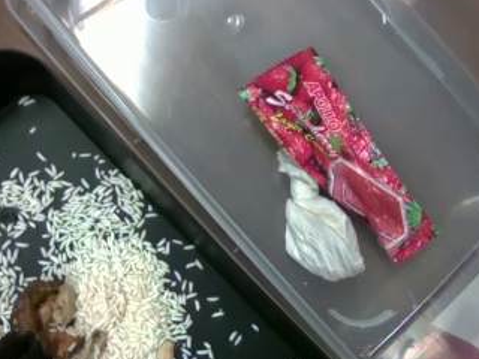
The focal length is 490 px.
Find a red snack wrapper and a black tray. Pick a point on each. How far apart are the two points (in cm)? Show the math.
Red snack wrapper: pixel (336, 156), depth ≈ 27.6 cm
Black tray: pixel (255, 350), depth ≈ 27.6 cm
Offset across the image ≈ 12.0 cm
Depth offset = 27.6 - 27.6 = 0.0 cm
Distance = sqrt(offset across the image^2 + depth offset^2) = sqrt(12.0^2 + 0.0^2) = 12.0 cm
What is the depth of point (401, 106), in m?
0.311
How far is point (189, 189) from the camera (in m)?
0.187
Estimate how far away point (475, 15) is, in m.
0.273
